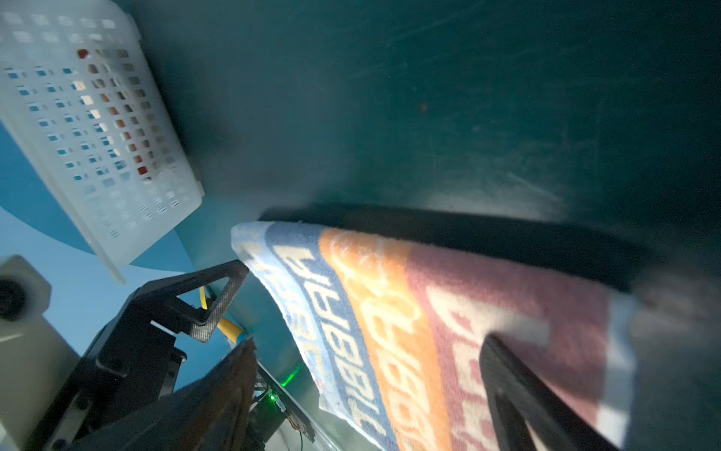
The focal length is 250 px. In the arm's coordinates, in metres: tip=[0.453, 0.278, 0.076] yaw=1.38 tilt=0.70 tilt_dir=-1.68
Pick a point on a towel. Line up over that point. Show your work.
Towel: at (391, 309)
Going straight down, the gripper lands at: (406, 298)
Offset right in the image ≈ -0.008 m
Offset up in the image ≈ -0.015 m
Image right, in the arm's axes = (cos(yaw), sin(yaw)) = (cos(1.38), sin(1.38)) = (0.190, 0.982)
Image up, in the arm's axes = (-sin(yaw), cos(yaw)) = (-0.982, 0.190)
Move = offset right × image right + offset up × image up = -0.008 × (0.190, 0.982) + (-0.015) × (-0.982, 0.190) = (0.013, -0.011) m
Goal = tip + move = (0.453, 0.278) + (0.013, -0.011) = (0.466, 0.267) m
Distance to move = √(0.013² + (-0.011)²) = 0.017 m
Lined up to begin with (within 0.02 m)? 0.017 < 0.02, so yes
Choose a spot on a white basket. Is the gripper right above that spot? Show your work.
White basket: at (83, 115)
Going straight down, the gripper lands at: (406, 298)
Offset right in the image ≈ -0.274 m
Offset up in the image ≈ 0.052 m
Image right, in the arm's axes = (cos(yaw), sin(yaw)) = (cos(1.38), sin(1.38)) = (0.190, 0.982)
Image up, in the arm's axes = (-sin(yaw), cos(yaw)) = (-0.982, 0.190)
Move = offset right × image right + offset up × image up = -0.274 × (0.190, 0.982) + 0.052 × (-0.982, 0.190) = (-0.103, -0.259) m
Goal = tip + move = (0.453, 0.278) + (-0.103, -0.259) = (0.350, 0.019) m
Distance to move = √((-0.103)² + (-0.259)²) = 0.279 m
Lined up (within 0.02 m)? 0.279 ≥ 0.02, so no
